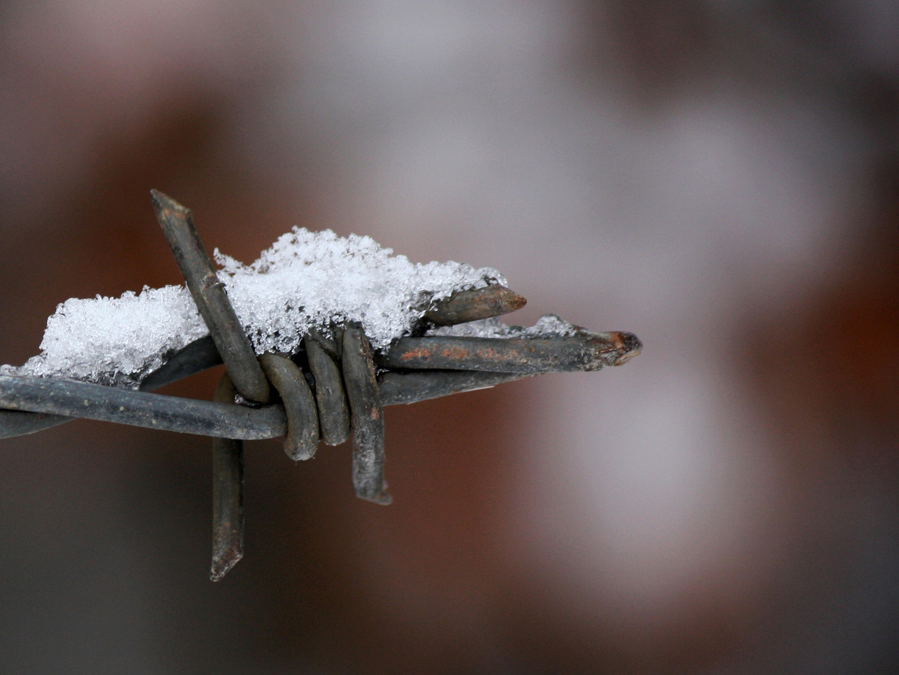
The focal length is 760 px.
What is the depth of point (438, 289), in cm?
5.9
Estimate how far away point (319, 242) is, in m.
0.068
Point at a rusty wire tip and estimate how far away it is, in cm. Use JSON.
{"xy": [475, 305], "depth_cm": 5.8}
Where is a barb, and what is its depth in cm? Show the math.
Pixel: (211, 298)
Endpoints: (155, 190), (261, 402)
Span in the image = sqrt((261 - 155)**2 + (402 - 190)**2) = 237 px
Real span ~ 1.7 cm
Distance from the camera = focal length * real span / span in the image = 760 * 1.7 / 237 = 5.5 cm
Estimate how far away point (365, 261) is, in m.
0.066
